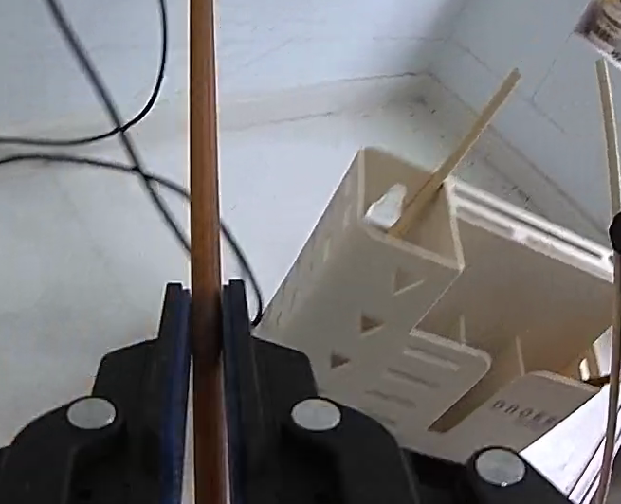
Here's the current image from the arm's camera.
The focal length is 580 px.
1. At which pixel can you see a cream utensil holder, and how far away, in cm? Write "n/a" for anything that's not in the picture.
(397, 278), 28.5 cm
2. How far into the scene is the point at (401, 333), counting from the camera? I need it in cm. Number only.
31.1
3. If I'm looking through this camera, how far away is the dark brown chopstick at (203, 60)? I need it in cm. Number only. Write "n/a" for anything that's not in the picture.
13.9
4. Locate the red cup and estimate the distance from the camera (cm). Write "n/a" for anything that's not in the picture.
n/a
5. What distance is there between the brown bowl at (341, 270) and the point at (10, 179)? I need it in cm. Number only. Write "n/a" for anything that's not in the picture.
n/a
